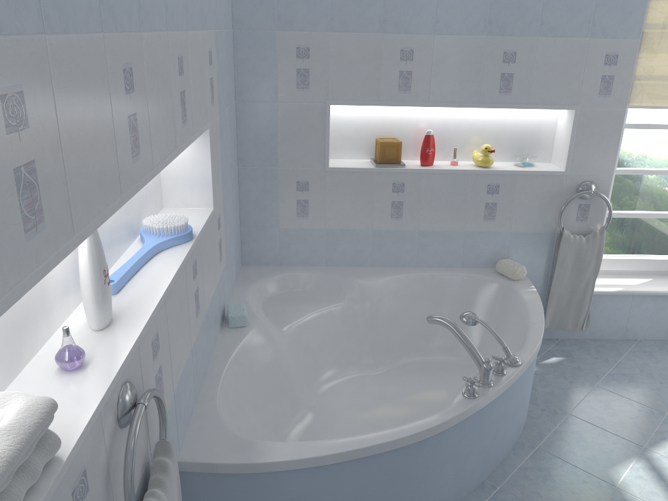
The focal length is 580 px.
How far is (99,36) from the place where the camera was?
1093 millimetres

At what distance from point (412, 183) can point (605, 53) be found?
1.13m

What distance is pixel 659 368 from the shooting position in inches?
123

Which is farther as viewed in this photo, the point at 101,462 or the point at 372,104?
the point at 372,104

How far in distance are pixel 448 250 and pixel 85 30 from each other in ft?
8.04

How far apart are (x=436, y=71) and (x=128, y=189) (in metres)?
2.00

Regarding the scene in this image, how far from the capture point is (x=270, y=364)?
2.51m

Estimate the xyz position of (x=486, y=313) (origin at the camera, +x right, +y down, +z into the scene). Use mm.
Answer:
(820, 339, 3114)

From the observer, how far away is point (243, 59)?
9.22 feet

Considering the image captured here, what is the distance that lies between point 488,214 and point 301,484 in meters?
1.85

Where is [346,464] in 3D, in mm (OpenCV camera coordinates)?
(39, 682, 1848)

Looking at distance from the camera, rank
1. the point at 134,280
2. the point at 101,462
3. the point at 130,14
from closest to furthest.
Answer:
the point at 101,462, the point at 130,14, the point at 134,280

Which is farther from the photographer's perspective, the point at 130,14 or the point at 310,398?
the point at 310,398

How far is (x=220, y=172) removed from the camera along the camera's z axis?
8.12 feet

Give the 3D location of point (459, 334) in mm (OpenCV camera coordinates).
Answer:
(476, 318, 2193)

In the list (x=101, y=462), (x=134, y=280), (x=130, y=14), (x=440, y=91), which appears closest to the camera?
(x=101, y=462)

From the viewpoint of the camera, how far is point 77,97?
997mm

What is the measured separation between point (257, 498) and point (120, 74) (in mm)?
1318

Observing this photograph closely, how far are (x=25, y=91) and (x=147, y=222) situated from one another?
3.63ft

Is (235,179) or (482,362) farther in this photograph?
(235,179)

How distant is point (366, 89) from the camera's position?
113 inches

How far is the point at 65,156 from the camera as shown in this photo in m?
0.95

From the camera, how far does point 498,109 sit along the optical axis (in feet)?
10.2
